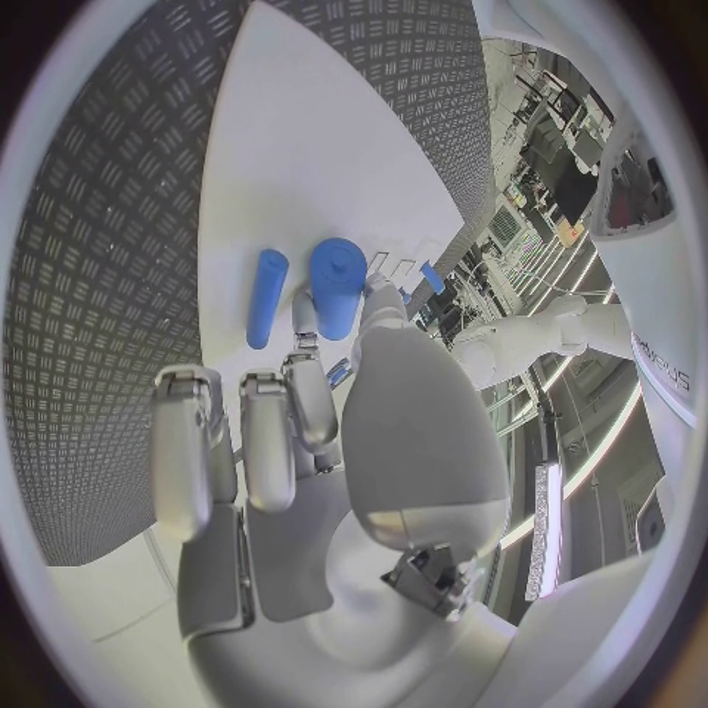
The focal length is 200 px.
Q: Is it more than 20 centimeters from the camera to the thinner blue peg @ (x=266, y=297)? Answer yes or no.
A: no
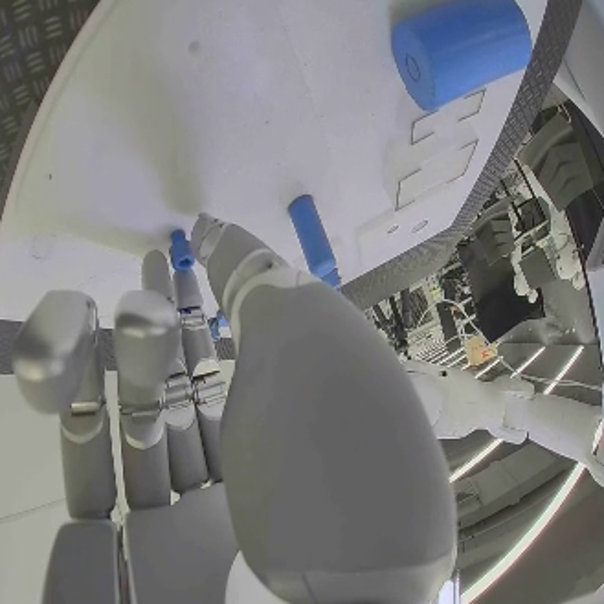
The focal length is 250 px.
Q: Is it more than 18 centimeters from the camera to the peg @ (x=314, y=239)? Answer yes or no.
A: no
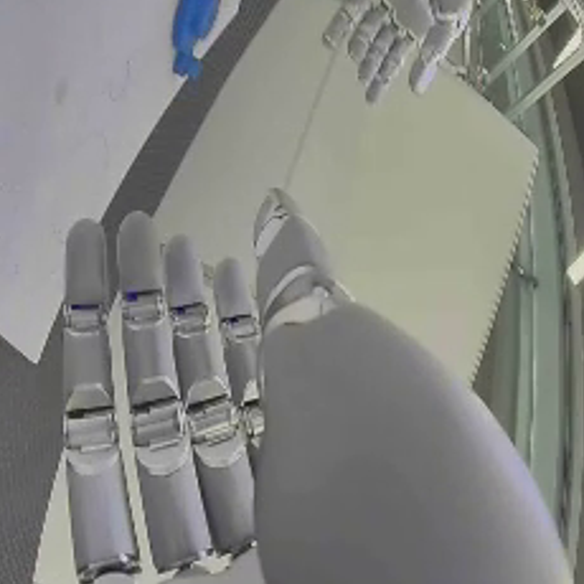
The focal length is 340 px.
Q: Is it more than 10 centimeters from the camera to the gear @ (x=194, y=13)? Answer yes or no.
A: yes
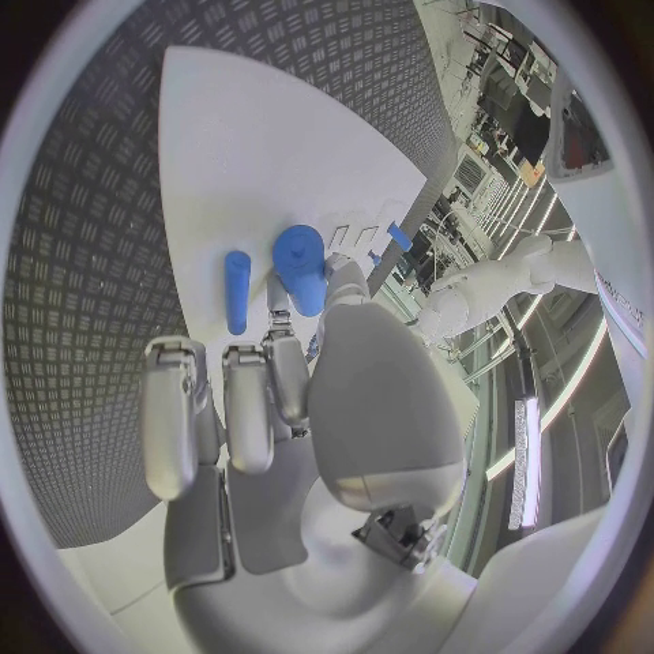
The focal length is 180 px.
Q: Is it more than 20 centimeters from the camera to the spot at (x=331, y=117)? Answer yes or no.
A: no
